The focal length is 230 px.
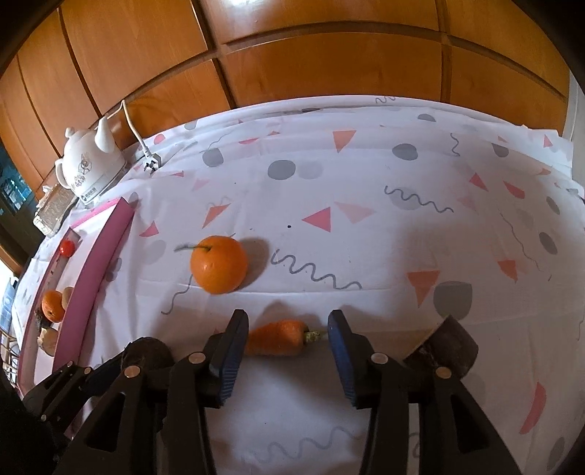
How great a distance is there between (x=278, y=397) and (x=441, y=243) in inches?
6.16

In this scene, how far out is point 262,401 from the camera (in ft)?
0.352

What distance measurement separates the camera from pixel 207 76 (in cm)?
29.8

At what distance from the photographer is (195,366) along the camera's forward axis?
0.231 feet

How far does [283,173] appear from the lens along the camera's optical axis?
0.229 meters

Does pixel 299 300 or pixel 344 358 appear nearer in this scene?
pixel 344 358

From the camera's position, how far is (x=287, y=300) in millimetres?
145

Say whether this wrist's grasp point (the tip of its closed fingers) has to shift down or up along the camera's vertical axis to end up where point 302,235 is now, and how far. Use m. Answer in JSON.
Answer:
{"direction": "up", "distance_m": 0.052}

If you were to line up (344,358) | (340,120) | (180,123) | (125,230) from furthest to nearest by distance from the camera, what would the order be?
1. (180,123)
2. (340,120)
3. (125,230)
4. (344,358)

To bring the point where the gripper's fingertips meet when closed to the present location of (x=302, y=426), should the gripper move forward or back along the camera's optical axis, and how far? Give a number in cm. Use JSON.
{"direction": "back", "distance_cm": 3.4}

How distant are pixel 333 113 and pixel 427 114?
0.507 feet

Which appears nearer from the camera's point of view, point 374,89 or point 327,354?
point 327,354

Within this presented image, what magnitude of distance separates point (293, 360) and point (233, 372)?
0.158ft

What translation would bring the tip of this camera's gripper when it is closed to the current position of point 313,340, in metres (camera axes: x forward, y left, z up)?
(-0.013, -0.013, -0.010)

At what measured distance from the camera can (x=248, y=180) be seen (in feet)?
0.776

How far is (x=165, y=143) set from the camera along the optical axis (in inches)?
14.76

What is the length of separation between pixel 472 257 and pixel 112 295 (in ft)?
1.050

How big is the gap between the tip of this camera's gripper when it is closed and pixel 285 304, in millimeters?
15

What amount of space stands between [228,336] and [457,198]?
22.1 cm

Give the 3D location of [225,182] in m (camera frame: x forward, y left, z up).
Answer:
(0.244, 0.072, 0.084)

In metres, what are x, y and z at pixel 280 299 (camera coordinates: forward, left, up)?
(0.146, 0.005, -0.029)

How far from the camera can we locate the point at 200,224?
20.8 cm

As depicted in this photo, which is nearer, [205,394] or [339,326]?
[205,394]

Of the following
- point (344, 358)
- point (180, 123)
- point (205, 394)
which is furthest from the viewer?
point (180, 123)

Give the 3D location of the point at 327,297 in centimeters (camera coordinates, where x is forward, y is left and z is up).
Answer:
(14.0, -2.6, -2.7)

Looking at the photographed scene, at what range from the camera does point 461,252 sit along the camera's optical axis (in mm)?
134

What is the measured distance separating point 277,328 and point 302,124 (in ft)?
0.923
